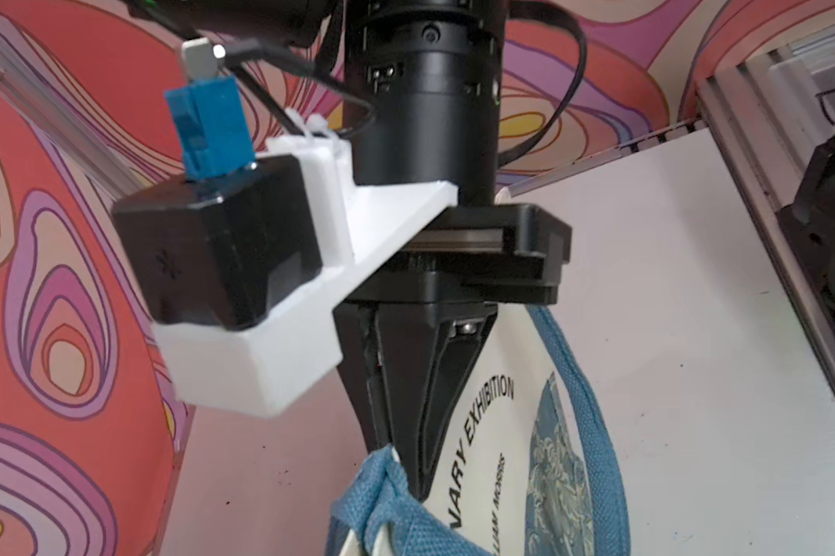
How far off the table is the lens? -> ~0.478 meters
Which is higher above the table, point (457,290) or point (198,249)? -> point (198,249)
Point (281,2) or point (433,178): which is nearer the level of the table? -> point (433,178)
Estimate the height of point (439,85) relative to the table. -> ~0.383 meters
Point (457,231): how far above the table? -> ~0.359 meters
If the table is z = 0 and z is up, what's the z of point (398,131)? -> ~0.379 meters
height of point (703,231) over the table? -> ~0.000 meters
